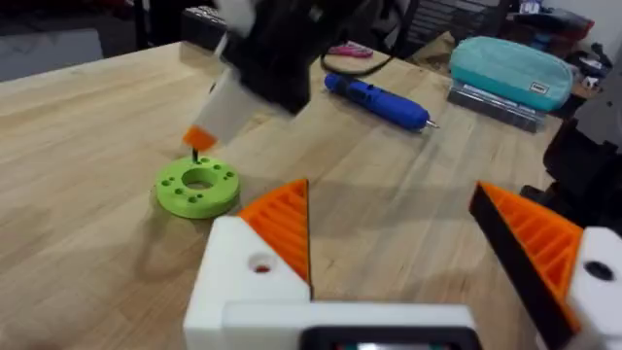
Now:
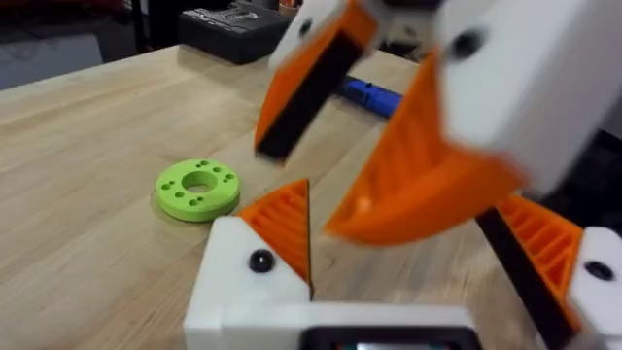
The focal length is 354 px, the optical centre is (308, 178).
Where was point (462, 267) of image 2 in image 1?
[460, 270]
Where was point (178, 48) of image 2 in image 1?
[180, 44]
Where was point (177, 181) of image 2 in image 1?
[177, 177]
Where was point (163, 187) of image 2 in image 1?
[163, 183]
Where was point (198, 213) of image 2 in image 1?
[198, 210]
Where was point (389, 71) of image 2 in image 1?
[390, 73]
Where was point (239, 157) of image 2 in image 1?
[240, 156]
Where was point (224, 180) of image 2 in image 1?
[225, 178]
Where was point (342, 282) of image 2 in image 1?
[341, 282]
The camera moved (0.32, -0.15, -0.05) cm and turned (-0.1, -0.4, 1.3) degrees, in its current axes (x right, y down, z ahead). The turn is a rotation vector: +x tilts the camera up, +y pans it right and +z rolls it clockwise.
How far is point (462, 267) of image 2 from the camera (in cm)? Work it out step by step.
Same point in image 1: (460, 270)
Lens distortion: small
Corrected for the turn = (460, 270) rotated by (0.1, 0.4, -1.3) degrees = (465, 266)
Disparity in x = 465 - 462 = 3 px, too small to triangulate
Depth ≈ 38.3 cm
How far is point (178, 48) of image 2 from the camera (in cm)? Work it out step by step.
Same point in image 1: (180, 44)
Lens distortion: small
Corrected for the turn = (180, 44) rotated by (0.1, 0.4, -1.3) degrees = (180, 47)
Disparity in x = 180 - 178 = 2 px, too small to triangulate
Depth ≈ 73.4 cm
